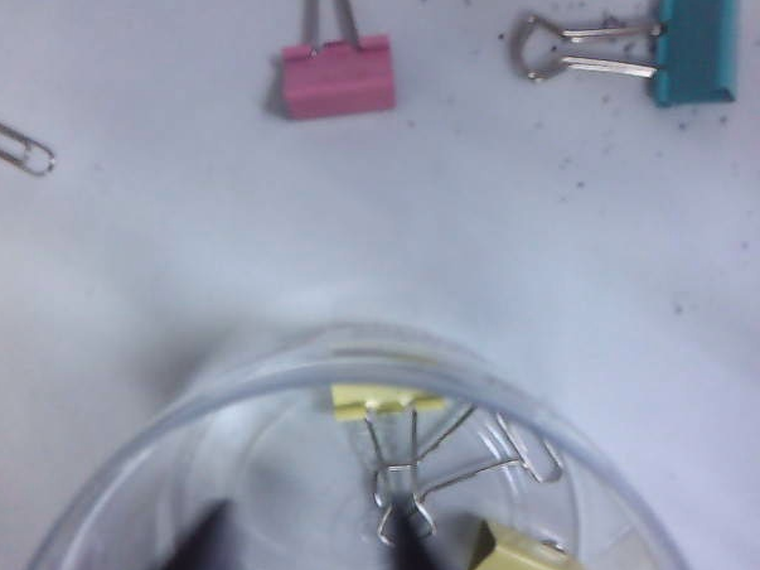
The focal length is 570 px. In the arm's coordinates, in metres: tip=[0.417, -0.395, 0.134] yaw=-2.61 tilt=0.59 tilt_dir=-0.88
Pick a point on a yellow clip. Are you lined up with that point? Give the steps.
Yellow clip: pixel (386, 404)
Spot straight below the gripper: (346, 455)
Gap right in the image ≈ 0.010 m
Gap up in the image ≈ 0.013 m
Image right, in the arm's axes = (cos(yaw), sin(yaw)) = (cos(-2.61), sin(-2.61)) = (-0.862, -0.507)
Image up, in the arm's axes = (-sin(yaw), cos(yaw)) = (0.507, -0.862)
Move = gap right · image right + gap up · image up = 0.010 · (-0.862, -0.507) + 0.013 · (0.507, -0.862) = (-0.002, -0.016) m
Goal = tip + move = (0.417, -0.395) + (-0.002, -0.016) = (0.415, -0.411) m
Distance to move = √((-0.002)² + (-0.016)²) = 0.016 m
Lined up (within 0.02 m)? 0.016 < 0.02, so yes
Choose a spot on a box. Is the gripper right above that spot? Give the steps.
Box: pixel (270, 396)
Spot straight below the gripper: (346, 455)
Gap right in the image ≈ -0.018 m
Gap up in the image ≈ 0.013 m
Image right, in the arm's axes = (cos(yaw), sin(yaw)) = (cos(-2.61), sin(-2.61)) = (-0.862, -0.507)
Image up, in the arm's axes = (-sin(yaw), cos(yaw)) = (0.507, -0.862)
Move = gap right · image right + gap up · image up = -0.018 · (-0.862, -0.507) + 0.013 · (0.507, -0.862) = (0.022, -0.002) m
Goal = tip + move = (0.417, -0.395) + (0.022, -0.002) = (0.439, -0.397) m
Distance to move = √(0.022² + (-0.002)²) = 0.022 m
Lined up (within 0.02 m)? 0.022 ≥ 0.02, so no
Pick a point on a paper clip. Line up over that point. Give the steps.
Paper clip: pixel (6, 143)
Spot straight below the gripper: (346, 455)
Gap right in the image ≈ -0.086 m
Gap up in the image ≈ 0.074 m
Image right, in the arm's axes = (cos(yaw), sin(yaw)) = (cos(-2.61), sin(-2.61)) = (-0.862, -0.507)
Image up, in the arm's axes = (-sin(yaw), cos(yaw)) = (0.507, -0.862)
Move = gap right · image right + gap up · image up = -0.086 · (-0.862, -0.507) + 0.074 · (0.507, -0.862) = (0.112, -0.020) m
Goal = tip + move = (0.417, -0.395) + (0.112, -0.020) = (0.529, -0.415) m
Distance to move = √(0.112² + (-0.020)²) = 0.114 m
Lined up before moving (within 0.02 m)? 0.114 ≥ 0.02, so no
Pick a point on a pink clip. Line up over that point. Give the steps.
Pink clip: pixel (337, 81)
Spot straight below the gripper: (346, 455)
Gap right in the image ≈ -0.002 m
Gap up in the image ≈ 0.085 m
Image right, in the arm's axes = (cos(yaw), sin(yaw)) = (cos(-2.61), sin(-2.61)) = (-0.862, -0.507)
Image up, in the arm's axes = (-sin(yaw), cos(yaw)) = (0.507, -0.862)
Move = gap right · image right + gap up · image up = -0.002 · (-0.862, -0.507) + 0.085 · (0.507, -0.862) = (0.045, -0.072) m
Goal = tip + move = (0.417, -0.395) + (0.045, -0.072) = (0.462, -0.467) m
Distance to move = √(0.045² + (-0.072)²) = 0.085 m
Lined up before moving (within 0.02 m)? 0.085 ≥ 0.02, so no
